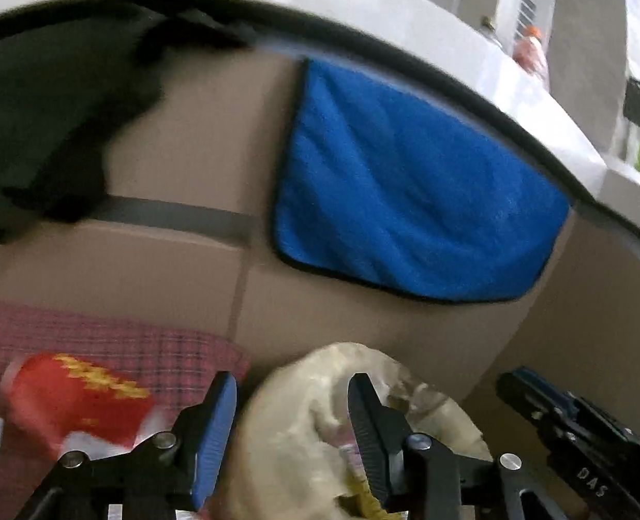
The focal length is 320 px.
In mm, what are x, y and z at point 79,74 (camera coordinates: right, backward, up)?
(-139, -127, 120)

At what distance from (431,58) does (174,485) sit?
26.6 centimetres

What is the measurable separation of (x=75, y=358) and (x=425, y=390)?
32.1 cm

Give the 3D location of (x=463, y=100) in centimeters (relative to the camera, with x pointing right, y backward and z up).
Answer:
(12.6, -23.2, 14.1)

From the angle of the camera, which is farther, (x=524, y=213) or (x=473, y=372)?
(x=473, y=372)

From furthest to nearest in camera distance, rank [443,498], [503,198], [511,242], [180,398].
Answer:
[511,242], [503,198], [180,398], [443,498]

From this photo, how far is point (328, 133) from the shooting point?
209 mm

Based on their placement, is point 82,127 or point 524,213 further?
point 524,213

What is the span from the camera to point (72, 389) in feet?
0.44

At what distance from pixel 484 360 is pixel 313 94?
1.406 feet

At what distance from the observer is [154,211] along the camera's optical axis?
0.725 feet

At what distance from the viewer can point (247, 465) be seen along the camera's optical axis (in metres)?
0.18

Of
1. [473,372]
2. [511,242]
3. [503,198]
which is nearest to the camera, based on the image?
[503,198]

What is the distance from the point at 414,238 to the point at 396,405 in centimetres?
16.9

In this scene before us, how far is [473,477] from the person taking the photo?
5.9 cm

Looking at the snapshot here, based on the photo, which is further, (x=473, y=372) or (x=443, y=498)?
(x=473, y=372)

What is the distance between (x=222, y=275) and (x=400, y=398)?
0.706 ft

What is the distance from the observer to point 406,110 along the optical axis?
21.8 cm

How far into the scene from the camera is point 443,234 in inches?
10.86

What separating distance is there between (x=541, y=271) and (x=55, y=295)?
0.56 meters

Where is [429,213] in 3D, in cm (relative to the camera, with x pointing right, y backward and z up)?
(9.5, -26.2, 4.1)

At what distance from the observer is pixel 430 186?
0.25 metres

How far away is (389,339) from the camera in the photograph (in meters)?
0.34
